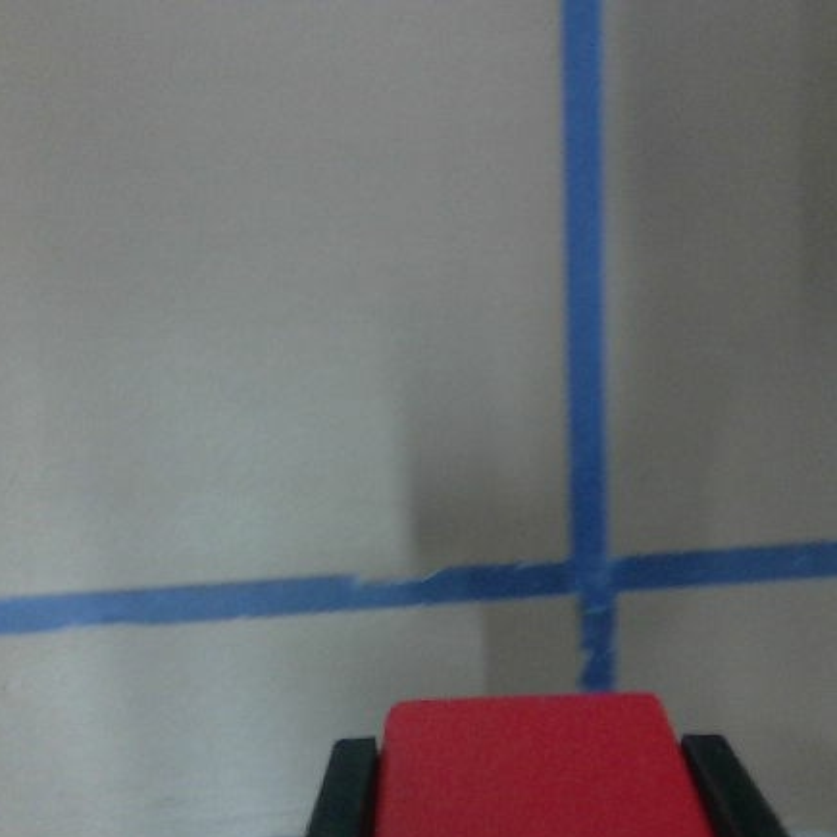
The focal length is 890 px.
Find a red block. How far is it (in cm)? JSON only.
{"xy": [539, 809], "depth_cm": 13.3}
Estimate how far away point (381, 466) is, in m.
0.25
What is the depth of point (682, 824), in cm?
13.0
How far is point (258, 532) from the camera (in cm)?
24.9
